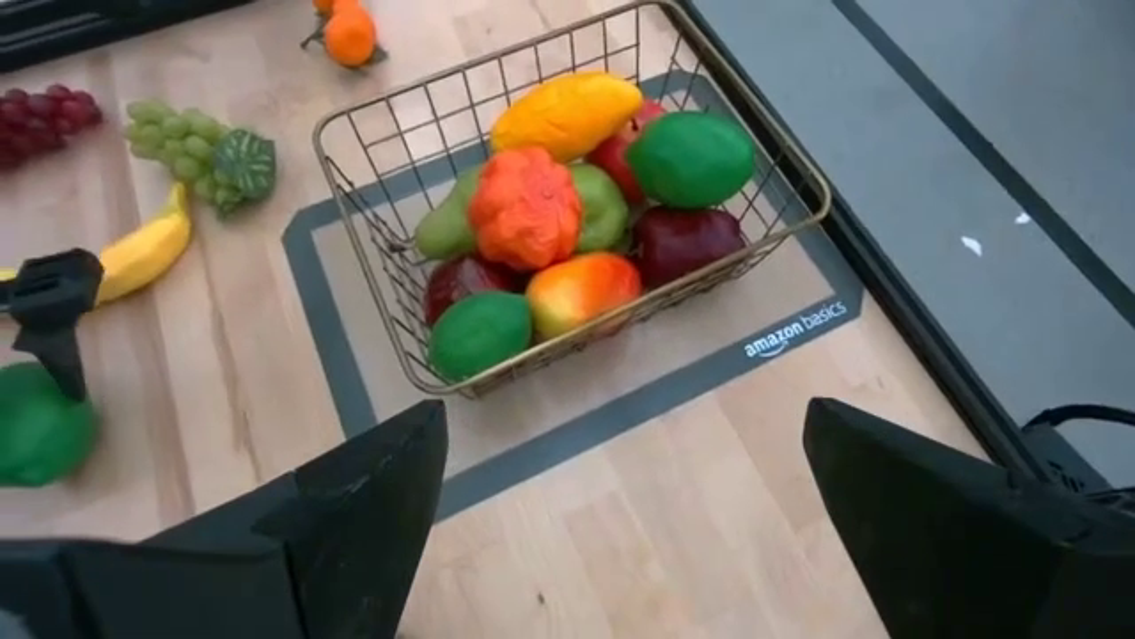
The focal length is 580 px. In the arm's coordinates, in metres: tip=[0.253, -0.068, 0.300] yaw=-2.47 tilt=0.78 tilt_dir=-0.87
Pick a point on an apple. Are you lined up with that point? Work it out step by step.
Apple: pixel (690, 240)
Spot straight below the gripper: (597, 536)
Gap right in the picture: about 0.069 m
Gap up in the picture: about 0.198 m
Picture right, in the arm's axes = (cos(yaw), sin(yaw)) = (cos(-2.47), sin(-2.47)) = (-0.783, -0.622)
Picture up, in the arm's axes = (-sin(yaw), cos(yaw)) = (0.622, -0.783)
Move = gap right * picture right + gap up * picture up = 0.069 * (-0.783, -0.622) + 0.198 * (0.622, -0.783) = (0.069, -0.198) m
Target = tip + move = (0.253, -0.068) + (0.069, -0.198) = (0.322, -0.266) m
Distance to move = sqrt(0.069^2 + (-0.198)^2) = 0.210 m
Lined up (within 0.02 m)? 0.210 >= 0.02, so no
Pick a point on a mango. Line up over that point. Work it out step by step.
Mango: pixel (568, 110)
Spot straight below the gripper: (597, 536)
Gap right in the picture: about -0.018 m
Gap up in the picture: about 0.267 m
Picture right, in the arm's axes = (cos(yaw), sin(yaw)) = (cos(-2.47), sin(-2.47)) = (-0.783, -0.622)
Picture up, in the arm's axes = (-sin(yaw), cos(yaw)) = (0.622, -0.783)
Move = gap right * picture right + gap up * picture up = -0.018 * (-0.783, -0.622) + 0.267 * (0.622, -0.783) = (0.180, -0.198) m
Target = tip + move = (0.253, -0.068) + (0.180, -0.198) = (0.433, -0.266) m
Distance to move = sqrt(0.180^2 + (-0.198)^2) = 0.268 m
Lined up before moving (within 0.02 m)? 0.268 >= 0.02, so no
